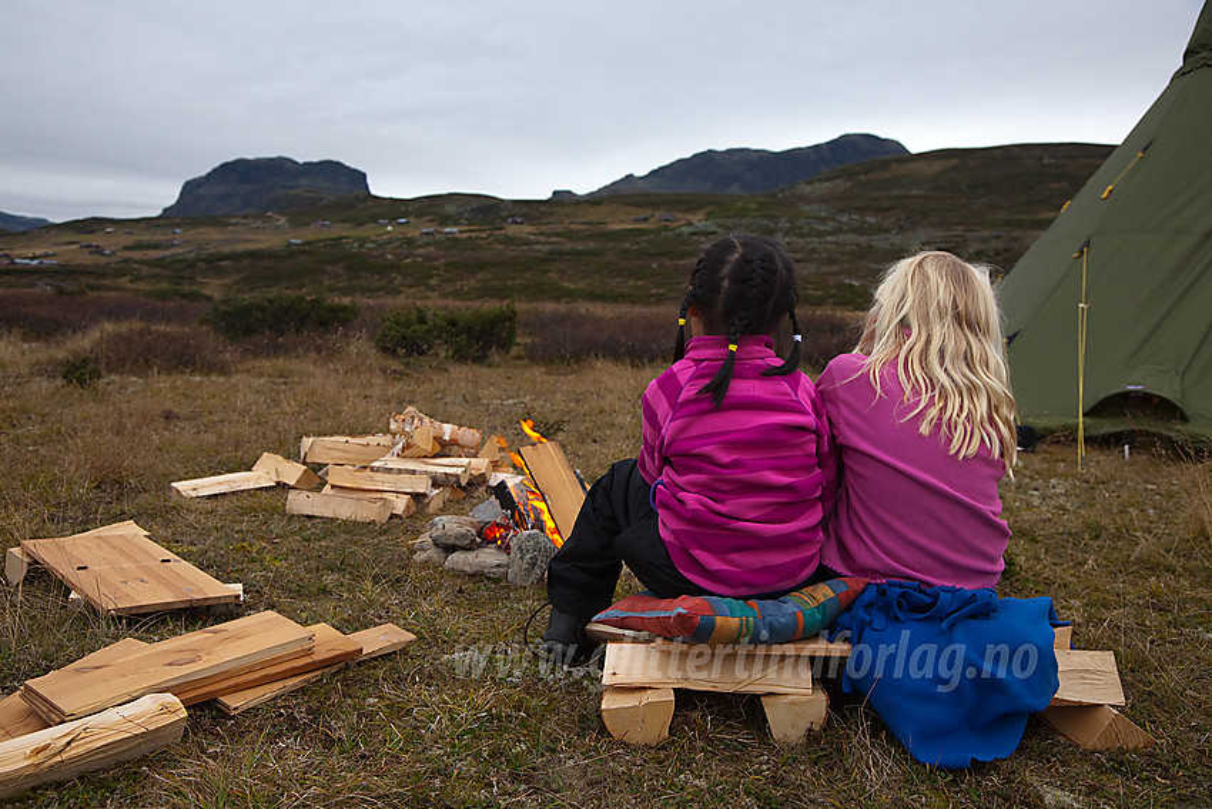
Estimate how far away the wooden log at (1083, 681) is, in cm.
240.0
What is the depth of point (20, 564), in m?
3.619
